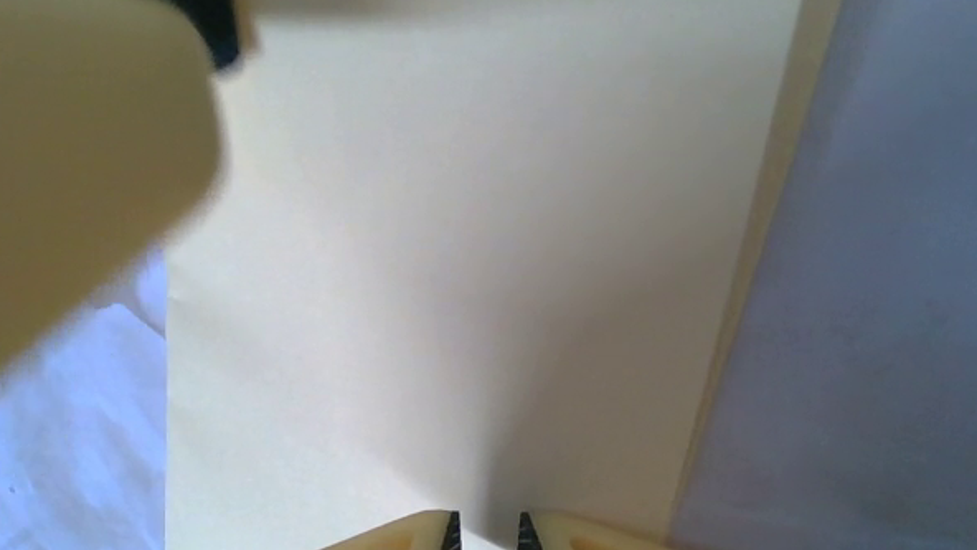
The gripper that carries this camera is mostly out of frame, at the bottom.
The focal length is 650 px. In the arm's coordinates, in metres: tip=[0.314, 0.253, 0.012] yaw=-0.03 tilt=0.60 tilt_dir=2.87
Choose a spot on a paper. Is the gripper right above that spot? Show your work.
Paper: pixel (490, 256)
Where the gripper would land: (502, 533)
Gap right in the image ≈ -0.002 m
Gap up in the image ≈ 0.041 m
Image right, in the arm's axes = (cos(yaw), sin(yaw)) = (cos(-0.03), sin(-0.03)) = (1.000, -0.030)
Image up, in the arm's axes = (-sin(yaw), cos(yaw)) = (0.030, 1.000)
Move = gap right · image right + gap up · image up = -0.002 · (1.000, -0.030) + 0.041 · (0.030, 1.000) = (-0.001, 0.041) m
Target = tip + move = (0.314, 0.253) + (-0.001, 0.041) = (0.313, 0.294) m
Distance to move = √((-0.001)² + 0.041²) = 0.041 m
Lined up (within 0.02 m)? 0.041 ≥ 0.02, so no
